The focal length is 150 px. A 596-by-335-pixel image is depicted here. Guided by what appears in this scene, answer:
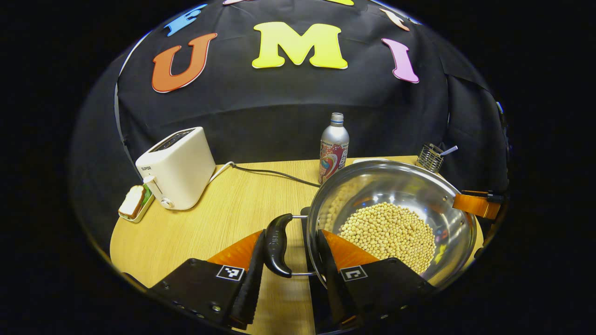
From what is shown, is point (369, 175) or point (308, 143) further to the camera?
point (308, 143)

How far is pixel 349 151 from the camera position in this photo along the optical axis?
0.574 meters

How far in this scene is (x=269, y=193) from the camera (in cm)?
33.9

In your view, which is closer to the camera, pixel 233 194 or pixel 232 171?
pixel 233 194

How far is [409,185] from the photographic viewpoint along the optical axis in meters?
0.206

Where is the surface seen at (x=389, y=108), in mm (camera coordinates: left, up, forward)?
(-388, 293, 484)

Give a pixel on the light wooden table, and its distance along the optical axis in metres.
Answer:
(223, 218), 0.269 metres

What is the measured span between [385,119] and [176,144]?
707 millimetres

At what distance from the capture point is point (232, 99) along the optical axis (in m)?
0.430

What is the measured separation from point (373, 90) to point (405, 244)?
575 millimetres

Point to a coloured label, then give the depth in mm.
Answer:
(334, 149), 286 mm

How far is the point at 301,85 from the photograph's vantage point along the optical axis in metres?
0.445

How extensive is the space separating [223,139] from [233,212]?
1.128 feet

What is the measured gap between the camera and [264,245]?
0.365 ft

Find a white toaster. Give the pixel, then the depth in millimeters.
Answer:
[177,168], 232 millimeters

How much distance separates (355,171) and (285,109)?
397 mm

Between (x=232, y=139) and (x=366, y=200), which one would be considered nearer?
(x=366, y=200)

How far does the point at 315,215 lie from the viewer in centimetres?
14.6

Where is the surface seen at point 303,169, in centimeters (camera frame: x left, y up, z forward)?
(-1.9, 0.4, 41.7)

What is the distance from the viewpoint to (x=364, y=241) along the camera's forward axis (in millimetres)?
167
